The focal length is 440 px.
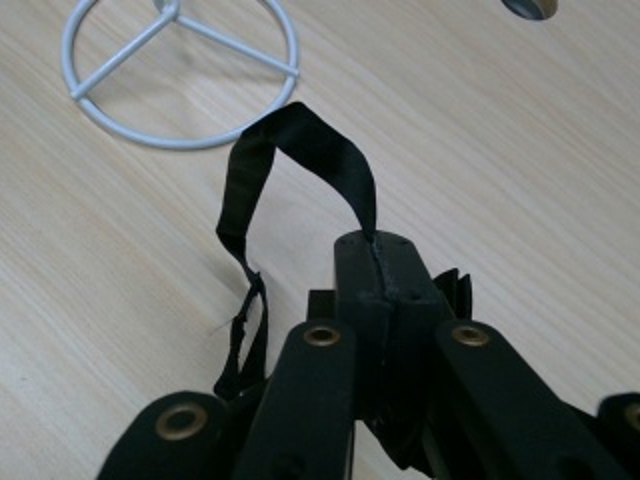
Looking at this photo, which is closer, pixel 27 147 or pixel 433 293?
pixel 433 293

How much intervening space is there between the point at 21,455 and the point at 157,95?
0.630 ft

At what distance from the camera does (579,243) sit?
0.851 ft

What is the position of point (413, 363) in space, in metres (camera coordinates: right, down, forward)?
(0.017, 0.023, 0.081)

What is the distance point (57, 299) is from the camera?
21.2cm

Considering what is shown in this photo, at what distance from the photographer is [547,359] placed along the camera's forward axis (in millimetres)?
234

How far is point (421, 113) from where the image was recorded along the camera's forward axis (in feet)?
0.901

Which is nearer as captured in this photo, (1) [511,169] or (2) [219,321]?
(2) [219,321]

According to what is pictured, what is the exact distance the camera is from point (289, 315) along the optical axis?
0.223 m

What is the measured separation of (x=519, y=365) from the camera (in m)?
0.064

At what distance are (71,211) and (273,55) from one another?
15.0 cm

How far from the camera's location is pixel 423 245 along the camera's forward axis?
0.245m

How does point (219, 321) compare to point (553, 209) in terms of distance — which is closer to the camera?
point (219, 321)

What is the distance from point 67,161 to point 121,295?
8.1 centimetres

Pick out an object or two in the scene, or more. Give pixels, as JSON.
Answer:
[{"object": "black webbing strap", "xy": [253, 191]}]

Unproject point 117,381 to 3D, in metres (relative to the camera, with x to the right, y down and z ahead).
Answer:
(-0.094, 0.065, 0.203)

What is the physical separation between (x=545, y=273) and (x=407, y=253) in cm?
18.4

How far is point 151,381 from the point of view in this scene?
0.672 ft
